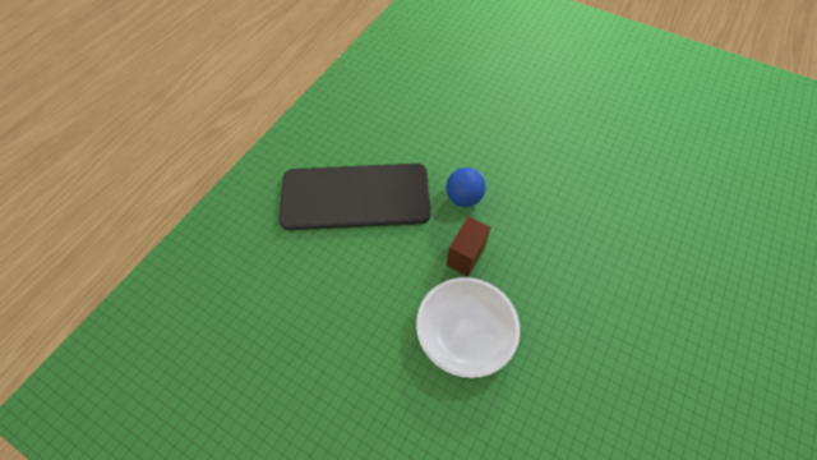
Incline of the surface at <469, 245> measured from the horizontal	0°
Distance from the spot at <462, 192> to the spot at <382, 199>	83mm
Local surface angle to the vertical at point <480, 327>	90°
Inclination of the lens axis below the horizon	60°
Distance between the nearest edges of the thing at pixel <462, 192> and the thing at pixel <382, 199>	18mm
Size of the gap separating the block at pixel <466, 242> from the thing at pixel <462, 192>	25mm
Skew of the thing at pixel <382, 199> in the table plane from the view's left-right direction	3°
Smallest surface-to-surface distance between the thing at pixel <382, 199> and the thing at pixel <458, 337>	74mm
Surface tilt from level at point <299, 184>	0°
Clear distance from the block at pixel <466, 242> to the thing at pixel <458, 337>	10mm
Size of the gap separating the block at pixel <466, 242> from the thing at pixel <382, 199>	38mm
